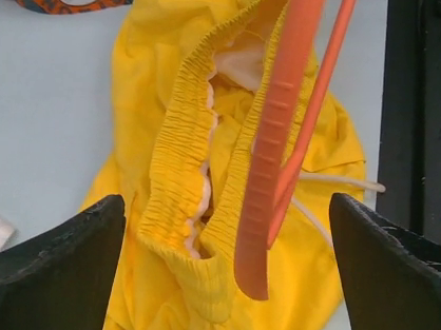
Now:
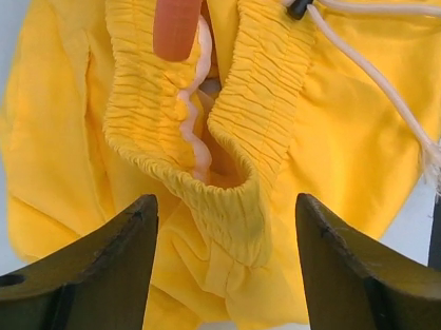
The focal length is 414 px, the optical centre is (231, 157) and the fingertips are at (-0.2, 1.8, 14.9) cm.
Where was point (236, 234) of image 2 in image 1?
[204, 294]
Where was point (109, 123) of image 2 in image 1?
[140, 227]
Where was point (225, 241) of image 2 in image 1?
[198, 303]
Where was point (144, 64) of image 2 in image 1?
[166, 197]
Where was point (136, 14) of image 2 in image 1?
[167, 170]
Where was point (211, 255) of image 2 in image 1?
[190, 320]
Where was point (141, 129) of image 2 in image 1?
[159, 235]
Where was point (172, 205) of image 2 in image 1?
[172, 290]
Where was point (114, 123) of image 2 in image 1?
[143, 227]
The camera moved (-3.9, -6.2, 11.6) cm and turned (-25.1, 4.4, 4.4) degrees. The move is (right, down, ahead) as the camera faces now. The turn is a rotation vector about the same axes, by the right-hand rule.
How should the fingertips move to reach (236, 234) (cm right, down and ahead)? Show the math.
Match in image 1: (204, 294)
Lens distortion: small
With the camera's turn undone = (204, 294) rotated by (25.1, -4.4, -4.4) degrees = (177, 111)
Shift in y = 111 − 234 = -123 px
Pixels from centre = 111 − 157 = -46 px
Depth = (focal length × move down − pixels from centre × move ahead) ÷ shift = (414 × (-6.2) − (-46) × 11.6) ÷ (-123) = (-2566.8 − (-533.6)) ÷ (-123) = -2033.2 ÷ (-123) = 16.5 cm
Right of the camera = (x − centre x) × depth ÷ focal length = (236 − 231) × 16.5 ÷ 414 = 0.2 cm
Down from the camera = (y − centre y) × depth ÷ focal length = (234 − 157) × 16.5 ÷ 414 = 3.1 cm
Offset = (right, down, depth) − fingertips = (0.2, 3.1, 16.5) − (-0.2, 1.8, 14.9) = (0.4, 1.3, 1.6) cm
Would the fingertips close on that exact spot? no
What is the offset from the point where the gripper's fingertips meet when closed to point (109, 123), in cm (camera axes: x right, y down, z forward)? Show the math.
Match in image 1: (140, 227)
Lens distortion: small
With the camera's turn undone = (140, 227) rotated by (25.1, -4.4, -4.4) degrees = (102, 50)
Shift in y = 50 − 123 = -73 px
Pixels from centre = 50 − 157 = -107 px
Depth = (focal length × move down − pixels from centre × move ahead) ÷ shift = (414 × (-6.2) − (-107) × 11.6) ÷ (-73) = (-2566.8 − (-1241.2)) ÷ (-73) = -1325.6 ÷ (-73) = 18.2 cm
Right of the camera = (x − centre x) × depth ÷ focal length = (109 − 231) × 18.2 ÷ 414 = -5.4 cm
Down from the camera = (y − centre y) × depth ÷ focal length = (123 − 157) × 18.2 ÷ 414 = -1.5 cm
Offset = (right, down, depth) − fingertips = (-5.4, -1.5, 18.2) − (-0.2, 1.8, 14.9) = (-5.2, -3.3, 3.3) cm
Would the fingertips close on that exact spot? no
